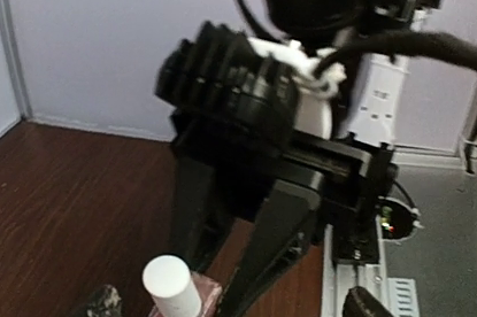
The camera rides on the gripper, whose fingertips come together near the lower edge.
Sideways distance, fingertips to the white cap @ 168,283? 2.1 cm left
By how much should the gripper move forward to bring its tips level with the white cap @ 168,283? about 1.8 cm
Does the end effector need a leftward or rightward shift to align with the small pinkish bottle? left
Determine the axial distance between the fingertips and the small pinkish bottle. about 1.9 cm
